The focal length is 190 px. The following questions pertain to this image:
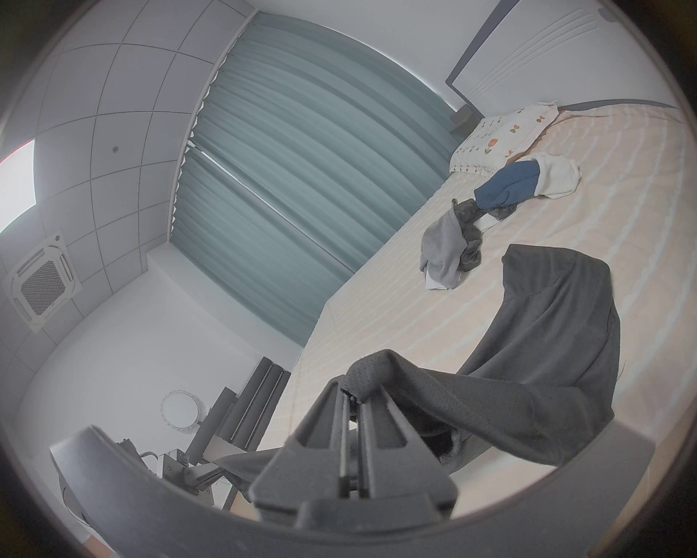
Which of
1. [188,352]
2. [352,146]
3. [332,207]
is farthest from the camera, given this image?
[188,352]

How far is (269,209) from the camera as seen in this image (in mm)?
1760

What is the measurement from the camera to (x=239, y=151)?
1.487 m

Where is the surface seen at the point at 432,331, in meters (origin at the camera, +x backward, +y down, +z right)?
(-0.426, 0.128, 0.207)

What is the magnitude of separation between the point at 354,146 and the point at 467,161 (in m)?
0.935

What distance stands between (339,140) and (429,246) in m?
1.369

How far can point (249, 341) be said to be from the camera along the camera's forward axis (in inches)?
93.94

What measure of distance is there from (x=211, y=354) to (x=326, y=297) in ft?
6.082

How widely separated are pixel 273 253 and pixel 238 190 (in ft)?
2.598

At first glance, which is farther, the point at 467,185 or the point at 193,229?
the point at 193,229

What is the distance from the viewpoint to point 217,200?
1812 millimetres

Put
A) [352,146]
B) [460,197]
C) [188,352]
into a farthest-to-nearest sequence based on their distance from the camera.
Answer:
[188,352]
[352,146]
[460,197]

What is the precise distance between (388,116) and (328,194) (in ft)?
2.755

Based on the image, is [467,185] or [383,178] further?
[383,178]

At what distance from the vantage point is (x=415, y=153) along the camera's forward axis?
1.282 m

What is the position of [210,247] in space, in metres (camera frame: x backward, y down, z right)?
(-2.191, -0.430, -1.872)

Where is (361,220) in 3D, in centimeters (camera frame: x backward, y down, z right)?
(-165.4, -53.5, 12.8)

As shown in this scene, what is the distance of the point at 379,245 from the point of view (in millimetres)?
1740

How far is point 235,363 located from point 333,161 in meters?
2.789

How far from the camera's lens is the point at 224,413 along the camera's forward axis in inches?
63.52

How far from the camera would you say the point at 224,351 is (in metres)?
2.289

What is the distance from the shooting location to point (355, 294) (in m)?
1.181
